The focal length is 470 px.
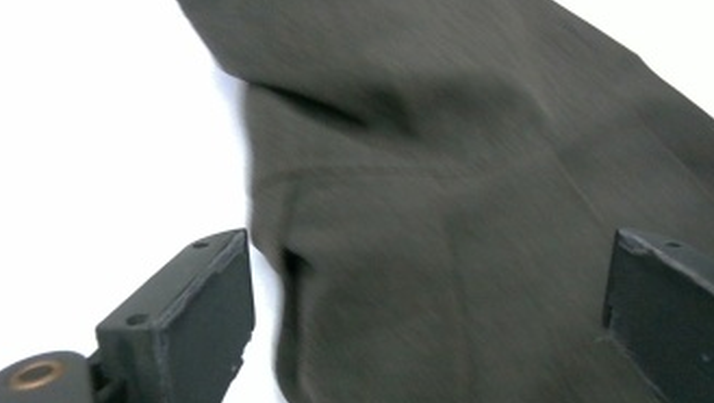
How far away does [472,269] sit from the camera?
0.209 meters

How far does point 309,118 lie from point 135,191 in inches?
3.28

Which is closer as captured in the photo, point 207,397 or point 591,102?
point 207,397

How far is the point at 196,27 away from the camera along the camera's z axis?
0.241m

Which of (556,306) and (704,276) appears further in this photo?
(556,306)

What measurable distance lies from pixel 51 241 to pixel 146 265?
36mm

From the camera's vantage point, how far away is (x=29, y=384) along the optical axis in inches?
2.47

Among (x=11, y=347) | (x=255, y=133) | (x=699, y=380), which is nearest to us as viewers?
(x=699, y=380)

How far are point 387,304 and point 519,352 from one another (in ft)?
0.203

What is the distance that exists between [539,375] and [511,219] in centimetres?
7.2

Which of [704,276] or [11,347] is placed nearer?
[704,276]

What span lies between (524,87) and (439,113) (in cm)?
4.9

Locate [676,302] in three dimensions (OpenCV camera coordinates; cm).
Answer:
(5.5, 1.7, 7.7)

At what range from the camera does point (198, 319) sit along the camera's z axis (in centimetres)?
7.7

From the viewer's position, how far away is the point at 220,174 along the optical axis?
21.9 cm

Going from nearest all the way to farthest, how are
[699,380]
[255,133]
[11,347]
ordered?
[699,380]
[11,347]
[255,133]

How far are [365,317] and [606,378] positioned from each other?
0.108 meters

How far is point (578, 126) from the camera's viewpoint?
244mm

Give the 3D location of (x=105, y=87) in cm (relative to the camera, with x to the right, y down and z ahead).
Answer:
(-11.5, -5.2, 22.7)

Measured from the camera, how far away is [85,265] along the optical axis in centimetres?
19.0

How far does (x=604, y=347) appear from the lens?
0.197m

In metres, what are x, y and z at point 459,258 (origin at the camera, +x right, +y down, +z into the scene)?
(0.046, 0.026, 0.210)

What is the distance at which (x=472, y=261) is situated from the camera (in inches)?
8.31
